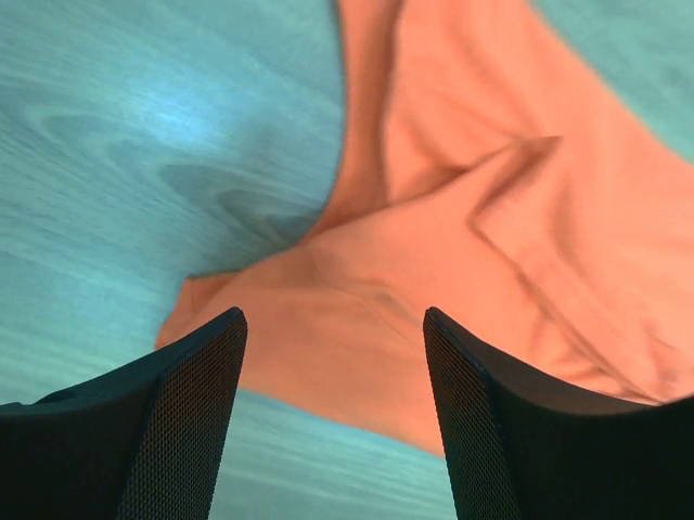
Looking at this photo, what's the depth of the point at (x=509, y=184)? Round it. Its depth is about 22 centimetres.
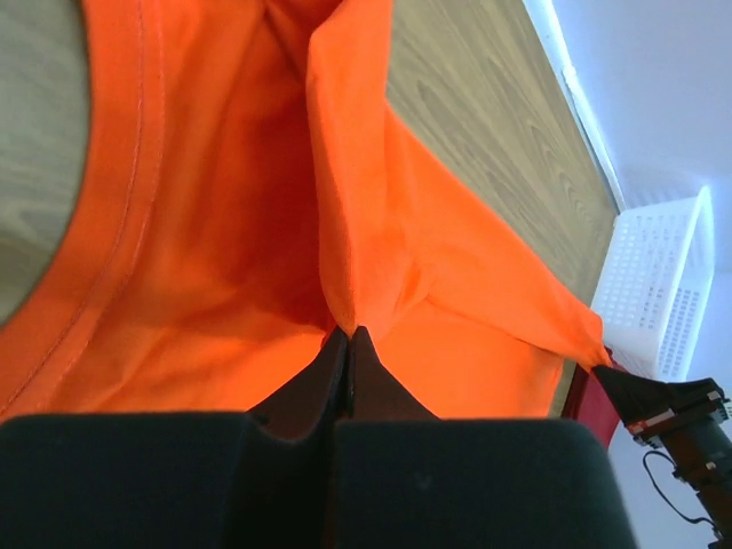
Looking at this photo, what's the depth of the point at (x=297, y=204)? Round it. Its depth is about 23 centimetres.
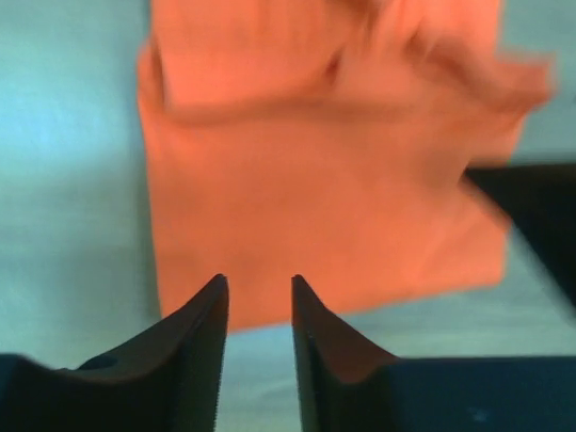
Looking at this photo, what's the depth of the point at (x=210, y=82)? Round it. Its depth is about 21 centimetres.
